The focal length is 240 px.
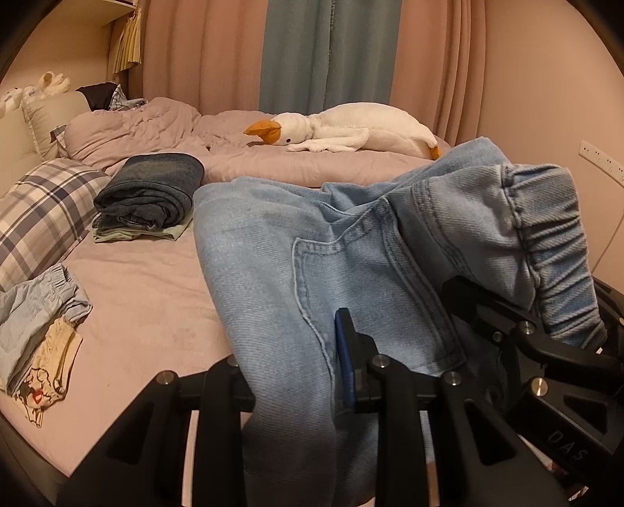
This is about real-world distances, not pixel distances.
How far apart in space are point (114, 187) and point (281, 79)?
1132 millimetres

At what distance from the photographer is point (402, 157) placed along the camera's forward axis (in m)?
0.694

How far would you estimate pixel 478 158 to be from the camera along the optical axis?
119mm

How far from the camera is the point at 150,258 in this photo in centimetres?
35.0

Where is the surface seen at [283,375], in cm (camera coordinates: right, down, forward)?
(-1.0, 4.3, 8.0)

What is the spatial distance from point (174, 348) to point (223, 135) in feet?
2.851

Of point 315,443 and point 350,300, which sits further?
point 350,300

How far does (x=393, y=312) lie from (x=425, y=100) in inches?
61.74

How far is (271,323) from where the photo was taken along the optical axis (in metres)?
0.093

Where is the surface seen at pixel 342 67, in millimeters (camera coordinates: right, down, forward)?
(165, -1018, 1002)

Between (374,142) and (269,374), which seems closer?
(269,374)

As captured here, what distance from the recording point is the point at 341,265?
0.455 ft

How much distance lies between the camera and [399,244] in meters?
0.128

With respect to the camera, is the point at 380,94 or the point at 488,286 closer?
the point at 488,286

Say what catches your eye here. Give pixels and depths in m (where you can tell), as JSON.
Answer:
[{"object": "pants", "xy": [312, 254], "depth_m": 0.135}, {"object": "white goose toy", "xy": [351, 131], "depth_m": 0.719}, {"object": "plaid pillow", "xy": [47, 211]}, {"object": "wide bed", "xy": [156, 312], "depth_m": 0.269}]

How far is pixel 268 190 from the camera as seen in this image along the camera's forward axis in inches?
5.83

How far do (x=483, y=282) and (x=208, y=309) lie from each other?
0.292 metres

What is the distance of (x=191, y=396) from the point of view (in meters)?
0.064
